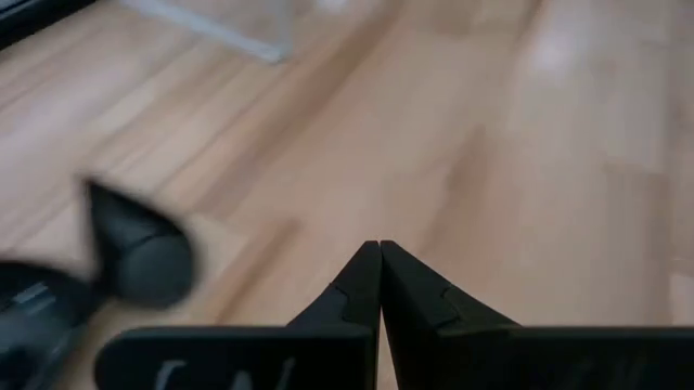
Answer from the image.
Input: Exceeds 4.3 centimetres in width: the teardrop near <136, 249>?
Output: yes
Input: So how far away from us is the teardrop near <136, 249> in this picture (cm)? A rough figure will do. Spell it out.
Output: nineteen centimetres
